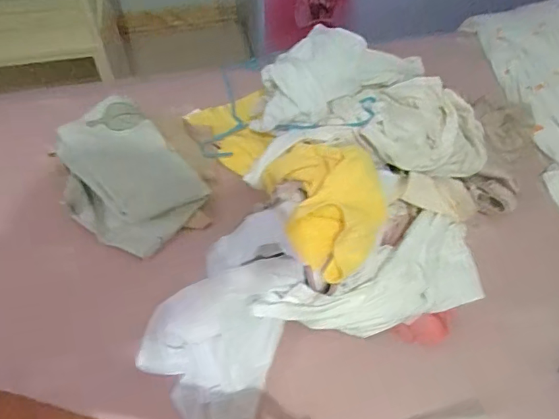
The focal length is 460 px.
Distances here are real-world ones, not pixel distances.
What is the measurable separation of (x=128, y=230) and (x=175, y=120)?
0.821ft

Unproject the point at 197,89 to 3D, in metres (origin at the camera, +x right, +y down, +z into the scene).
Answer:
(-0.179, -0.264, 1.004)

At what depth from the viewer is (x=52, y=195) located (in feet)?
2.576

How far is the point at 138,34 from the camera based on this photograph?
2112 mm

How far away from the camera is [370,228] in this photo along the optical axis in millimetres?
613

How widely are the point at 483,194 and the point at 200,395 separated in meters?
0.542

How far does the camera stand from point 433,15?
1746 mm

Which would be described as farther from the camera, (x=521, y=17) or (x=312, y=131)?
(x=521, y=17)

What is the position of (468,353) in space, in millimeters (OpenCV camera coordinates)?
(274, 210, 664)

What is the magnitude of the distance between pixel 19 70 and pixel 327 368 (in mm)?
1267

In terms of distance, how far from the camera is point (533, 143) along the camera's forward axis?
2.767 feet

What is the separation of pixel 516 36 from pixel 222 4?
1395 millimetres

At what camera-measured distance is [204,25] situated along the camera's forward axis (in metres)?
2.172

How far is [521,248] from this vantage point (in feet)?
2.396

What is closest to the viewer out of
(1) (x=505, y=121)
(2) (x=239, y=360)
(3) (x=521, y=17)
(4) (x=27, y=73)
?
(2) (x=239, y=360)

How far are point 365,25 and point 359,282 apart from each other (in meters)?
1.400

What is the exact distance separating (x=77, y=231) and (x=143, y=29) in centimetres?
165.4

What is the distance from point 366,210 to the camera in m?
0.609

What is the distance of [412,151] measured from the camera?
71.2 centimetres

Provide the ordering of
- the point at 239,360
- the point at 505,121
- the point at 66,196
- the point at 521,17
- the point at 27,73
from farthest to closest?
the point at 27,73 > the point at 521,17 > the point at 505,121 > the point at 66,196 > the point at 239,360

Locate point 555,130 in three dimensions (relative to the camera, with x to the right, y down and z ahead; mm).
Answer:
(511, -147, 847)

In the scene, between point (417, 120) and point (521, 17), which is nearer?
point (417, 120)

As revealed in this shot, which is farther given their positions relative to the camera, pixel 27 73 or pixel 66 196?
pixel 27 73
